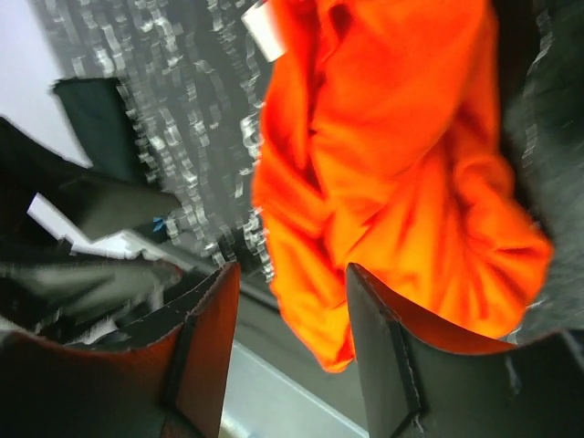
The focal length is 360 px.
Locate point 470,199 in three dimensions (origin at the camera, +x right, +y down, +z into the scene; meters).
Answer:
(0.090, -0.012, 0.183)

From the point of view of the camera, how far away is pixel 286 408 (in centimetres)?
56.9

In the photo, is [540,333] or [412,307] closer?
[412,307]

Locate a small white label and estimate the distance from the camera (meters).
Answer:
[265, 27], 0.184 meters

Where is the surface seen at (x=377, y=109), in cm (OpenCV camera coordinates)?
(3.9, -5.5, 17.2)

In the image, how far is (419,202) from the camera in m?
0.189

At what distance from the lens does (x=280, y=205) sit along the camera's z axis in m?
0.232

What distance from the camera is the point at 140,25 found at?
15.22 inches

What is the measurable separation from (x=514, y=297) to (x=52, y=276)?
0.247m

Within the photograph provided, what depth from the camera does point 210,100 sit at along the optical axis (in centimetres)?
35.4

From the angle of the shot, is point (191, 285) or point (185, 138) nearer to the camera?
point (185, 138)

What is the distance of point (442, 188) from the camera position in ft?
0.600

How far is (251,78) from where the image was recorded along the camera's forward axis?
0.977 ft

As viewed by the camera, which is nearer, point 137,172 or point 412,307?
point 412,307

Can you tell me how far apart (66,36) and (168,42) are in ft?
1.057

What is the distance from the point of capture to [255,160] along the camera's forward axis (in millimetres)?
343

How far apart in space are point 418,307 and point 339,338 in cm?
20.6

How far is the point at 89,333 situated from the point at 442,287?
20.7cm
